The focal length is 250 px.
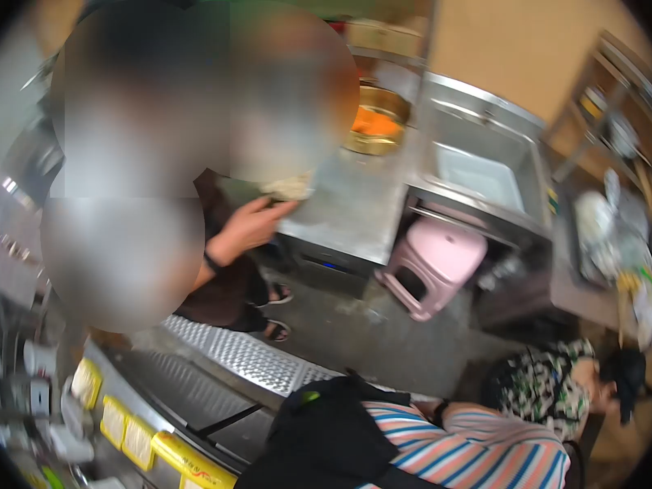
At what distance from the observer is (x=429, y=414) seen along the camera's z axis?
1.420 ft

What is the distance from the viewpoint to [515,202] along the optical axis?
30.02 inches

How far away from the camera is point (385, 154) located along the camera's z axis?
782 mm

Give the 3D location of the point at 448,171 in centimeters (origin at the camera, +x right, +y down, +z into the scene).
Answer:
(47.4, -28.2, 85.6)

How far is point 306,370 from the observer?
3.970ft

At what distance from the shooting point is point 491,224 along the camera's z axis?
771 mm

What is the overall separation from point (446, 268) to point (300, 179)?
0.651 m

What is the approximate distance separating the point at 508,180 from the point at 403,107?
51.7cm

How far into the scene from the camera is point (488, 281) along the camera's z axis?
105.1 cm

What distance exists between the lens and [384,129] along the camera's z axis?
2.529 feet

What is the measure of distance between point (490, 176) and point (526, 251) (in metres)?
0.331

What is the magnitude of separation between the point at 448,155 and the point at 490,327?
89.6cm

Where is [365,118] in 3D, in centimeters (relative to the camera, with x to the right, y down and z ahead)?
(12.8, -40.2, 72.4)

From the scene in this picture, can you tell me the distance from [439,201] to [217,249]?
2.271 ft

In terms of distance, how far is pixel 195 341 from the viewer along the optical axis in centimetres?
129.4

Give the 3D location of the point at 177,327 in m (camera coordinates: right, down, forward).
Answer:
(-0.951, 0.529, 1.335)

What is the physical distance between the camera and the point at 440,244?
89.4 cm
